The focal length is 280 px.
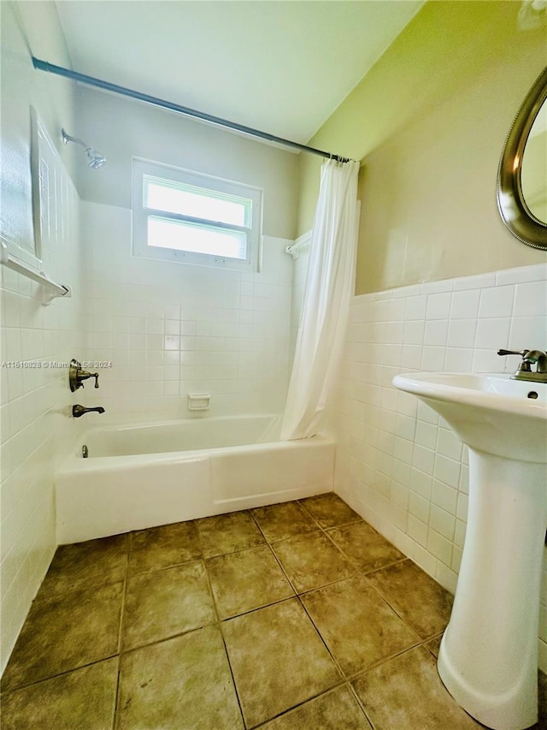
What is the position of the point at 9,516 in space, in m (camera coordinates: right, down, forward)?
(-0.80, 0.46, 0.85)

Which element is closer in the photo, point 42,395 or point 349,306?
point 42,395

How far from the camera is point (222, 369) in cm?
227

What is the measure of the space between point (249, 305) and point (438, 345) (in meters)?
1.50

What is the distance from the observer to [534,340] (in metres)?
0.89

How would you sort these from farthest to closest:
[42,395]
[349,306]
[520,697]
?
1. [349,306]
2. [42,395]
3. [520,697]

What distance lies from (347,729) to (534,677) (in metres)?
0.51

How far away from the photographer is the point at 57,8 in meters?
1.34

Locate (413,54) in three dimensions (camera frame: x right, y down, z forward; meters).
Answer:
(0.66, -1.47, 1.32)

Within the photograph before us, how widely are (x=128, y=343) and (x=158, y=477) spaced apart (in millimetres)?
1023

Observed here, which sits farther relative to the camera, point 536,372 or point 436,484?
point 436,484

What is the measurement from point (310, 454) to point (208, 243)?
5.72ft

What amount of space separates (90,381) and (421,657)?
219 cm

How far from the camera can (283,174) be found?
2.31 meters

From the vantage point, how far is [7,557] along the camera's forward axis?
83 centimetres

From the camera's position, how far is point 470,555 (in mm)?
773

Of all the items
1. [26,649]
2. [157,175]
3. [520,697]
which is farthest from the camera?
[157,175]

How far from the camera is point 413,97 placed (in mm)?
1317

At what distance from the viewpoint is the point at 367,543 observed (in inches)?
54.2

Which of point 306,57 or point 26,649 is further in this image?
point 306,57

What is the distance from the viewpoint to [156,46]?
1.50 metres

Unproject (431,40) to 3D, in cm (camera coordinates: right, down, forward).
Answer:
(70, -144, 124)

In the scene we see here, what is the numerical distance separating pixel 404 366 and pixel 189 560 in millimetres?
1308
